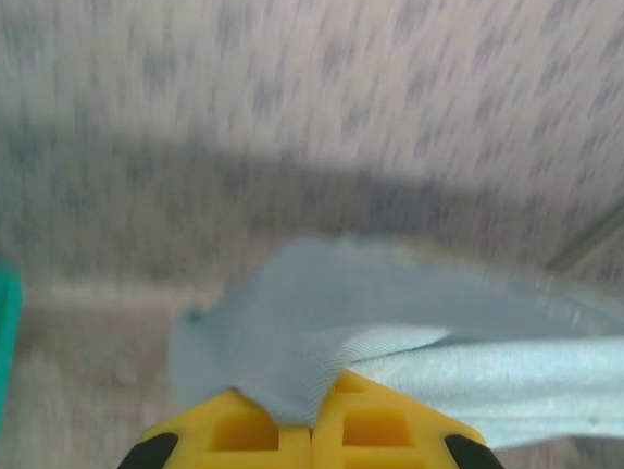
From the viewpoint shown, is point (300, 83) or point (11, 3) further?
point (300, 83)

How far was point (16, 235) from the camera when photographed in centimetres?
52.5

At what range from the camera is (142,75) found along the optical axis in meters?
0.42

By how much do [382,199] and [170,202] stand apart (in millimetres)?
304

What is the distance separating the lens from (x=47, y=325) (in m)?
0.55

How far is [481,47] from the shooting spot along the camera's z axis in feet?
1.61

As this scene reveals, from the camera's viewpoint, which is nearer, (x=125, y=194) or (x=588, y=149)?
(x=125, y=194)

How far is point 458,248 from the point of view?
794 mm

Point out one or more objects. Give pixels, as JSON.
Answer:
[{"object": "shirt", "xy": [310, 328]}]

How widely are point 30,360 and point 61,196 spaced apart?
204 millimetres

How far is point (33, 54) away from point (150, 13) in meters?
0.11

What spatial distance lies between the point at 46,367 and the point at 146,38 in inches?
15.87

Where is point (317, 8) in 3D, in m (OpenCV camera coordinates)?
(0.006, -0.221, 0.413)

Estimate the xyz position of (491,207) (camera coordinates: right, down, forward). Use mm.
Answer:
(304, -46, 724)

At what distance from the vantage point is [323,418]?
6.8 centimetres

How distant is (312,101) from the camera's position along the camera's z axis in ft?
1.61

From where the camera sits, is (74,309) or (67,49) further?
(74,309)

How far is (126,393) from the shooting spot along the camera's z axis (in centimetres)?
53.0
